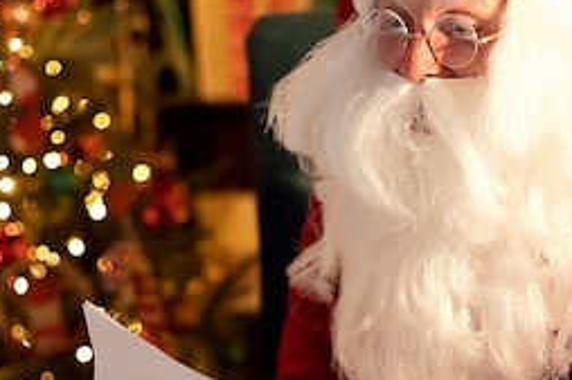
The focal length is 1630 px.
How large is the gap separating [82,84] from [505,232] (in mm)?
1677

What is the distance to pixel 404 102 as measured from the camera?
5.98 feet

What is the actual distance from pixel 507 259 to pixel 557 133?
147 millimetres

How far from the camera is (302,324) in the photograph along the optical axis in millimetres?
1988

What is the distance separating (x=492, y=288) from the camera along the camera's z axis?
1.79 metres

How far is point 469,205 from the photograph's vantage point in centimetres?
178

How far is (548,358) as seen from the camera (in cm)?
177

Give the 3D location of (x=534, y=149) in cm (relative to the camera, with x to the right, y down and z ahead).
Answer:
(27, -4, 178)

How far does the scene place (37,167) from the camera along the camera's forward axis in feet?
10.7

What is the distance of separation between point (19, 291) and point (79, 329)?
0.56ft

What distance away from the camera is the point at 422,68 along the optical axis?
1816 mm

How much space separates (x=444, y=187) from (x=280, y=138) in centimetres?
28

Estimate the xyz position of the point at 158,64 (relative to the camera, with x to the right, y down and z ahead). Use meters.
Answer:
(-0.32, -0.31, 4.12)

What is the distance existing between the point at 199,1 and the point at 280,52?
7.38ft

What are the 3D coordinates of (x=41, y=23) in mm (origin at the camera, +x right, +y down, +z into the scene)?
(-484, -329, 3270)

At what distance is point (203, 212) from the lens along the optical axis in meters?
4.54

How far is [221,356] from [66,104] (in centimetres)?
89

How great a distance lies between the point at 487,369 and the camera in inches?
70.8
